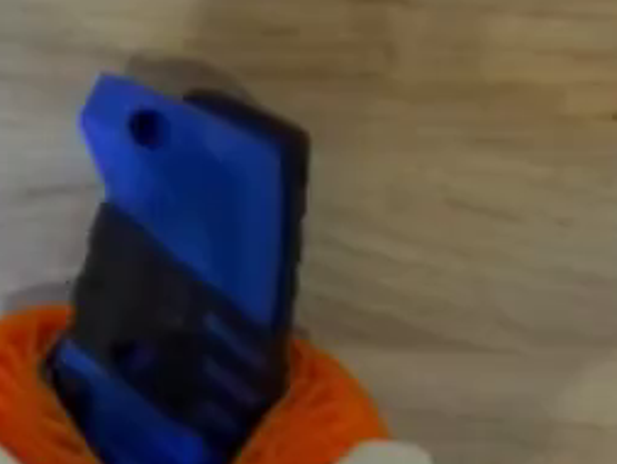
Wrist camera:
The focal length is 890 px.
sensor-to-point 469,120 distance:
8.1 inches
point 69,47 depth value:
7.2 inches
point 147,67 z-depth:
7.4 inches
point 123,52 distance to camera:
7.3 inches
camera-to-point 513,125 distance:
8.2 inches
range to point 328,255:
8.1 inches
